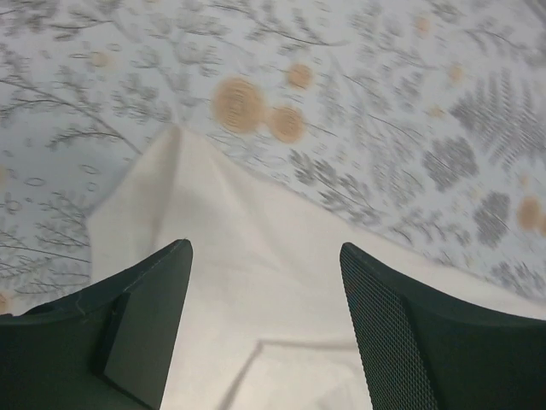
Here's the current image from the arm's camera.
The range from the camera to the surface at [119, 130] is twenty-two centimetres.
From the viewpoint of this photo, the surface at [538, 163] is thirty-eight centimetres away.
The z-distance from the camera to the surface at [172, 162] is twenty-three centimetres.
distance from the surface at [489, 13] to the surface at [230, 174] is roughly thirty centimetres
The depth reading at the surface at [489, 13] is thirty-two centimetres.
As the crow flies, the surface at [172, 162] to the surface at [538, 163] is forty centimetres.
